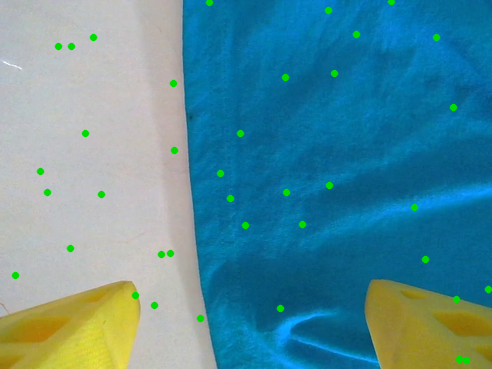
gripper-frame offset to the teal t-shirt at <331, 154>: Right by 35 mm, up by 26 mm and forward by 56 mm.
